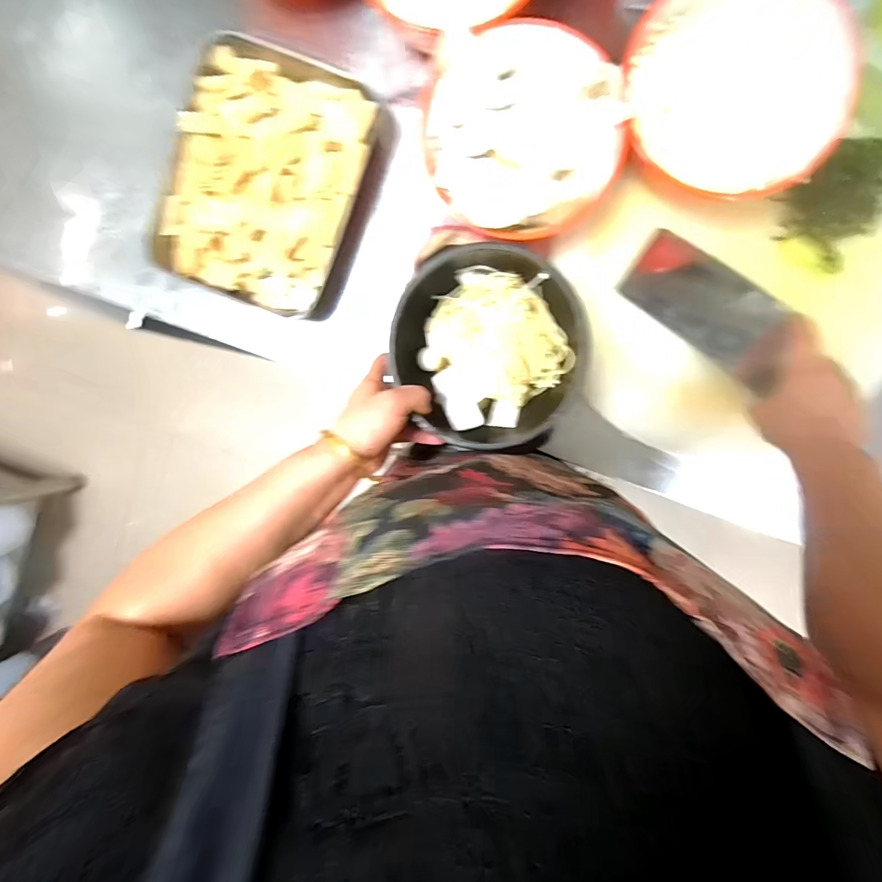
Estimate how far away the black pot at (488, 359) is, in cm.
38.3
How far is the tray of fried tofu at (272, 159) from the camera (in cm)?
45.8
